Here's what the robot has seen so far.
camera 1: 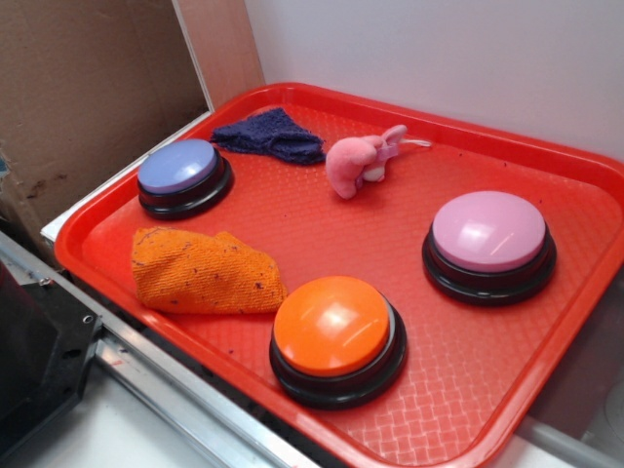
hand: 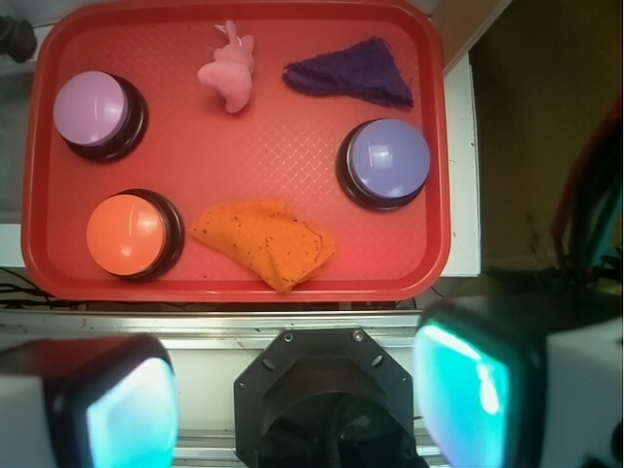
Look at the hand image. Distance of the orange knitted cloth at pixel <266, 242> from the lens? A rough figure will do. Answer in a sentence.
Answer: Seen from the camera, the orange knitted cloth at pixel <266, 242> lies at a depth of 27 centimetres.
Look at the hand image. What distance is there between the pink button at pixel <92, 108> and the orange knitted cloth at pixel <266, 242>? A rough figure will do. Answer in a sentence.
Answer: The pink button at pixel <92, 108> and the orange knitted cloth at pixel <266, 242> are 20 centimetres apart.
